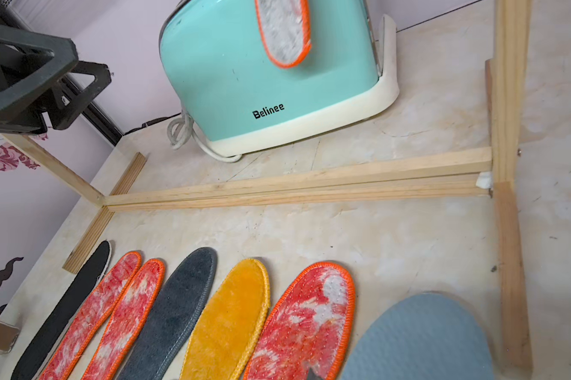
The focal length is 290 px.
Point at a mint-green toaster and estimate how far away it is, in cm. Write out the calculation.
Location: (254, 105)
Edge pixels: (165, 71), (395, 71)
Size in pixels = 395 - 165 = 230 px
Physical size ~ 27.8 cm
Distance = focal length * physical size / size in pixels = 290 * 27.8 / 230 = 35.1 cm
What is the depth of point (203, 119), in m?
0.416
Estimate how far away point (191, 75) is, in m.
0.365
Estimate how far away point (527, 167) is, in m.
0.228
